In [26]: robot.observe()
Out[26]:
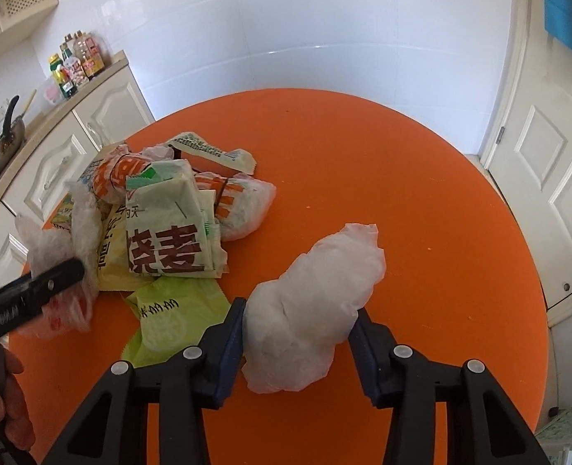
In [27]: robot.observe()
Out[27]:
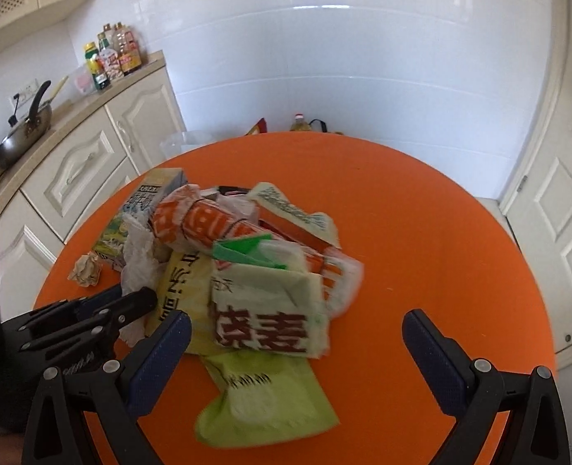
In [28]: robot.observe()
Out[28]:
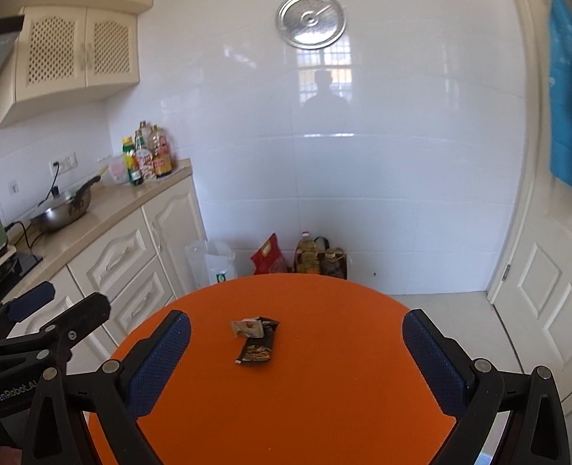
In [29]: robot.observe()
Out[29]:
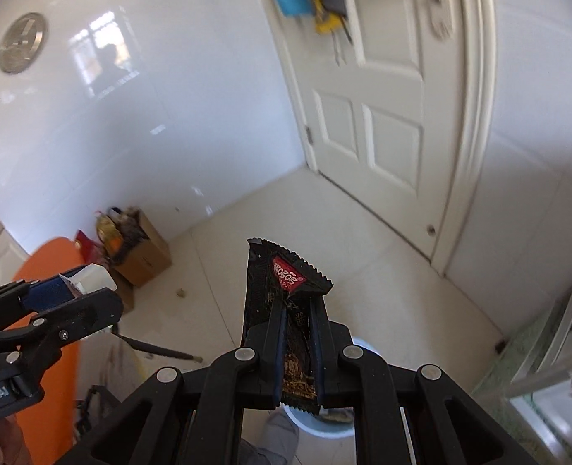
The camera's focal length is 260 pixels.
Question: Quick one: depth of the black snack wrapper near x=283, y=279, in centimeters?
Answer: 11.8 cm

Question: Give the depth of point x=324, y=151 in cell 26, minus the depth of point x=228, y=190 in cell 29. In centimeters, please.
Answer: -118.0 cm

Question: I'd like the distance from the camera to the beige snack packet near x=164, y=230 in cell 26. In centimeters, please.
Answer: 13.9 cm

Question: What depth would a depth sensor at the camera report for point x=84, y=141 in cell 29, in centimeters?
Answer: 83.4 cm

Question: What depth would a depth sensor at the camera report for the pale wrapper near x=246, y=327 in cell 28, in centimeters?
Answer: 37.8 cm

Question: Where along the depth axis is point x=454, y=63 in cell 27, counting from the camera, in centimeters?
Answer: 67.7 cm

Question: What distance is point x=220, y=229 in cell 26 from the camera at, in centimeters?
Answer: 15.5 cm

